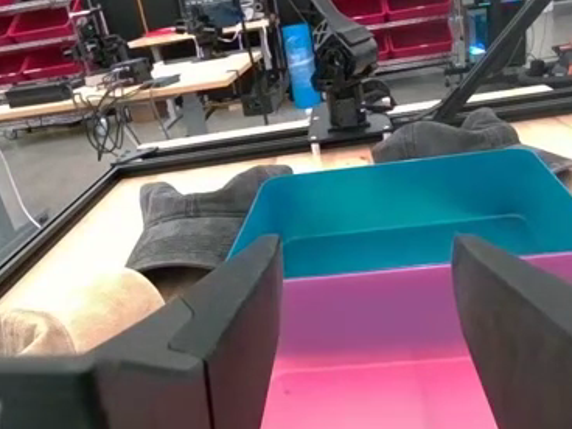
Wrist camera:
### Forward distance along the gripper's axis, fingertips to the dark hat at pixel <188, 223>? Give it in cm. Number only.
35.3

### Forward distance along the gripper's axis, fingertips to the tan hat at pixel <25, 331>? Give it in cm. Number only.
20.0

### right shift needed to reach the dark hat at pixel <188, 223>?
Nope

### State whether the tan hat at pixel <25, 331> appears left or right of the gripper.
left

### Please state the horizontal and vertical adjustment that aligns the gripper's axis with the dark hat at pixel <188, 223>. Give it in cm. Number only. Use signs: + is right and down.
(-14.5, 16.0)

